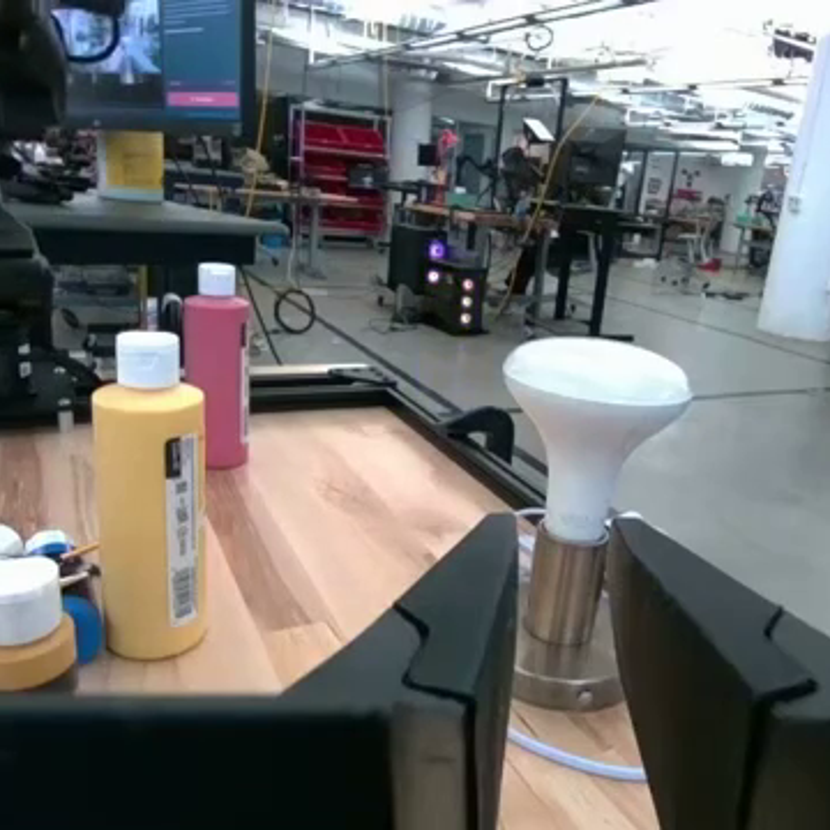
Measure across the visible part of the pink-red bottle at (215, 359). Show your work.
True size: about 16.4 cm
Edges: (214, 466), (217, 263)
Size in pixels = sqrt((217 - 214)^2 + (466 - 263)^2) = 203 px
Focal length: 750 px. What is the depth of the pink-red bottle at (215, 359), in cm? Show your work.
Distance from the camera = focal length * true size / size in pixels = 750 * 16.4 / 203 = 60.6 cm
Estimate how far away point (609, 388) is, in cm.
34.4
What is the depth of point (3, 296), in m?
0.617
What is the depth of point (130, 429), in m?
0.337
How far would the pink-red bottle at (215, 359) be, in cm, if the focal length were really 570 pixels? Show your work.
Distance from the camera = focal length * true size / size in pixels = 570 * 16.4 / 203 = 46.0 cm
